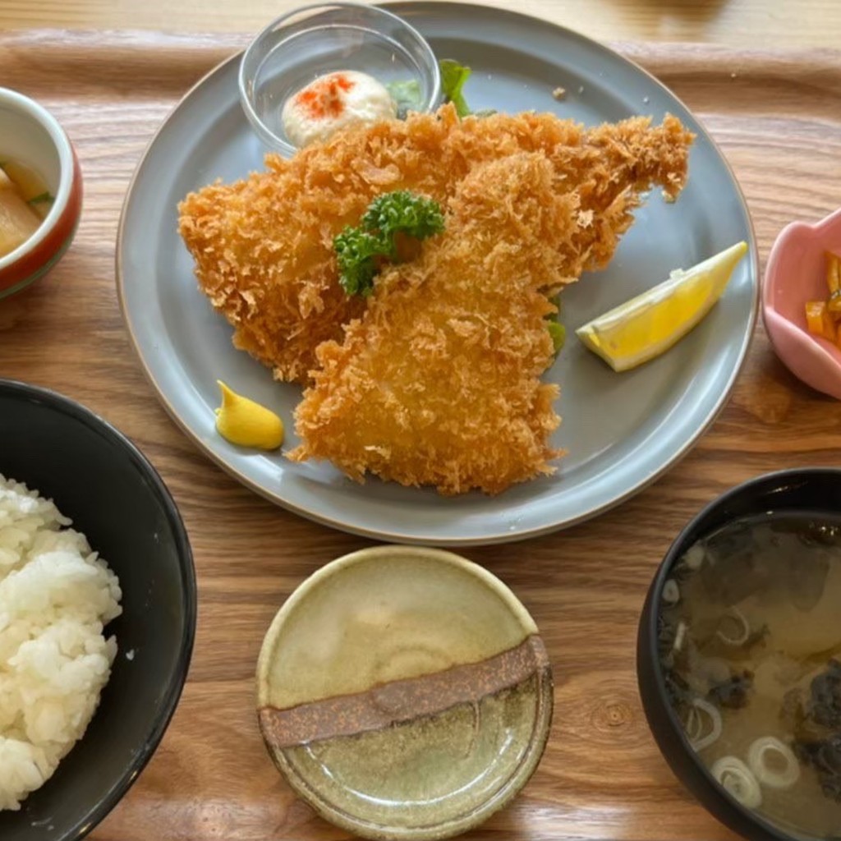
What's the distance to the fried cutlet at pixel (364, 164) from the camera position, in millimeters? 507
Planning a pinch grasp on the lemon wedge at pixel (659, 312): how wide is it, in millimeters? 21
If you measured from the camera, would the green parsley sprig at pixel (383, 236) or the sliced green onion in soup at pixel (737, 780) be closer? sliced green onion in soup
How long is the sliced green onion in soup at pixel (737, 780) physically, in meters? 0.019
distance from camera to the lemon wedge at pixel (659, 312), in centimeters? 51.5
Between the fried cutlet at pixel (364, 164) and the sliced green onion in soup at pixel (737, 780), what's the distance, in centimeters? 25.1
